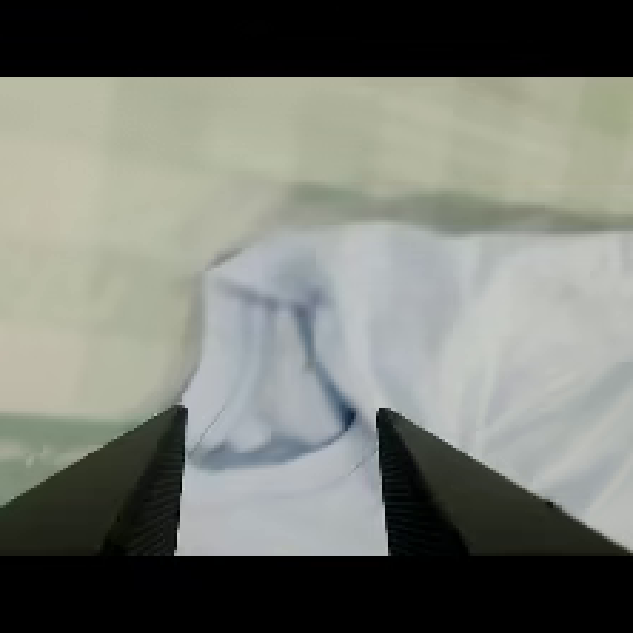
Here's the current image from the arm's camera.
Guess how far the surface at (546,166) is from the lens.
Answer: I'd estimate 354 mm.
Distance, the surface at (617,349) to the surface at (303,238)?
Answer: Best guess: 224 mm.
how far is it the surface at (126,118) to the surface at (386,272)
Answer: My estimate is 136 mm.
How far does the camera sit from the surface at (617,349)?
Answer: Around 416 mm.
